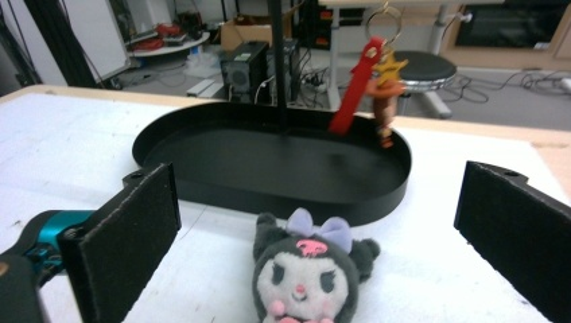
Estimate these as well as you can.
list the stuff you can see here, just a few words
plush toy, black tray, hanging keychain, stool, gripper fingers, cables
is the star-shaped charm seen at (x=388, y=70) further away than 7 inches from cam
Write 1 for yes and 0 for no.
1
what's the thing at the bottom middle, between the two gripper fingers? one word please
plush
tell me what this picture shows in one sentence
a gripper's view of a white table with a dark plush character in front of an oval black tray that has a keychain hanging over it, with a cluttered room behind.
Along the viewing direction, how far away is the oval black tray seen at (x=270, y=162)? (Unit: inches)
approximately 12.9 inches
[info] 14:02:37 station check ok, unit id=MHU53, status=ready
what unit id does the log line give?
the unit id is MHU53.
